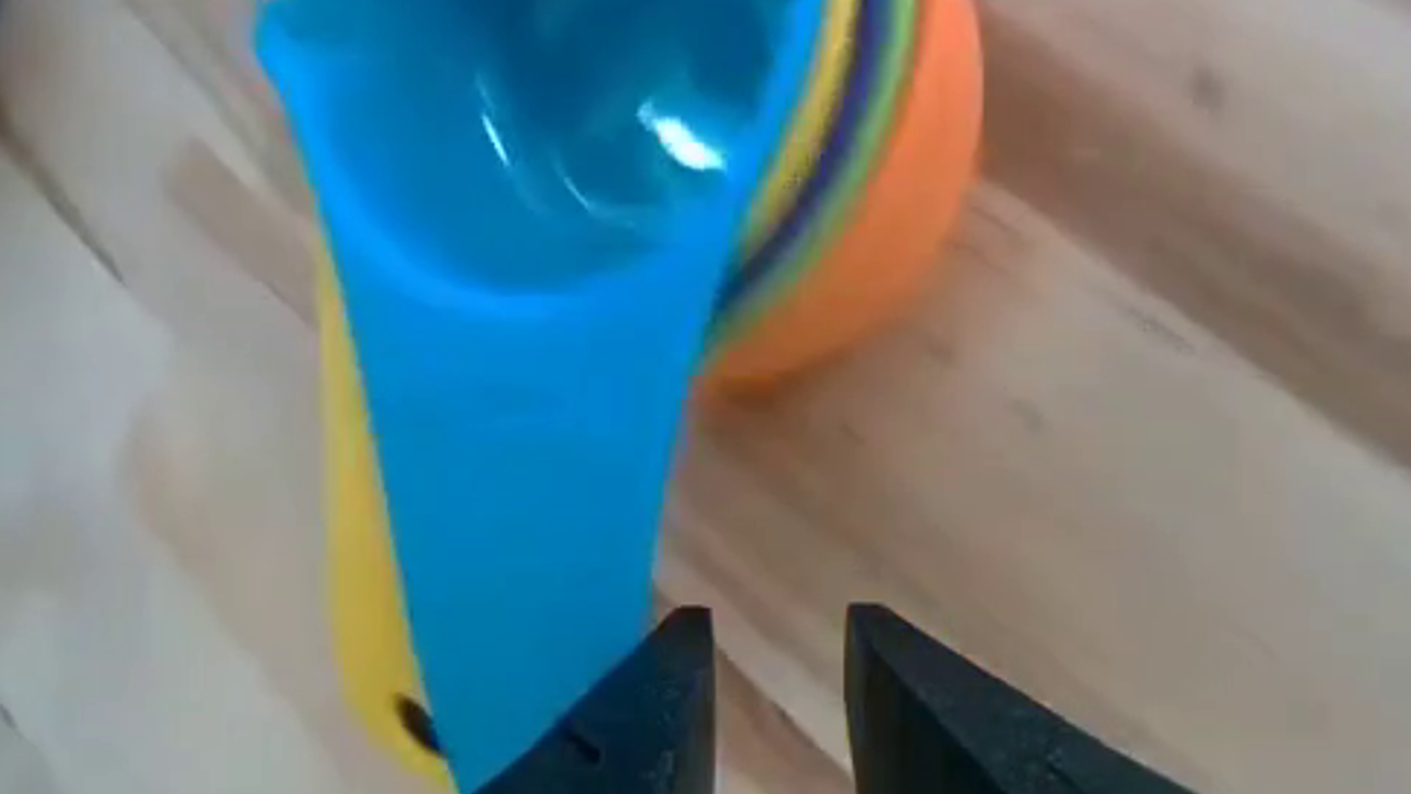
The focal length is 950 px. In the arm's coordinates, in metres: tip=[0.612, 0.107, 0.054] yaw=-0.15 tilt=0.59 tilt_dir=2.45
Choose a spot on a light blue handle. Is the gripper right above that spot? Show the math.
Light blue handle: at (522, 542)
Going straight down, the gripper lands at: (913, 580)
Error right in the picture ≈ -0.026 m
Error up in the picture ≈ 0.012 m
Picture right, in the arm's axes = (cos(yaw), sin(yaw)) = (cos(-0.15), sin(-0.15)) = (0.989, -0.149)
Picture up, in the arm's axes = (-sin(yaw), cos(yaw)) = (0.149, 0.989)
Move = error right × picture right + error up × picture up = -0.026 × (0.989, -0.149) + 0.012 × (0.149, 0.989) = (-0.024, 0.016) m
Target = tip + move = (0.612, 0.107) + (-0.024, 0.016) = (0.588, 0.123) m
Distance to move = √((-0.024)² + 0.016²) = 0.029 m
Lined up (within 0.02 m)? 0.029 ≥ 0.02, so no
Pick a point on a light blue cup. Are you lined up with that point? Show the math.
Light blue cup: at (597, 103)
Going straight down, the gripper lands at: (913, 580)
Error right in the picture ≈ -0.037 m
Error up in the picture ≈ 0.071 m
Picture right, in the arm's axes = (cos(yaw), sin(yaw)) = (cos(-0.15), sin(-0.15)) = (0.989, -0.149)
Picture up, in the arm's axes = (-sin(yaw), cos(yaw)) = (0.149, 0.989)
Move = error right × picture right + error up × picture up = -0.037 × (0.989, -0.149) + 0.071 × (0.149, 0.989) = (-0.026, 0.076) m
Target = tip + move = (0.612, 0.107) + (-0.026, 0.076) = (0.586, 0.183) m
Distance to move = √((-0.026)² + 0.076²) = 0.080 m
Lined up (within 0.02 m)? 0.080 ≥ 0.02, so no
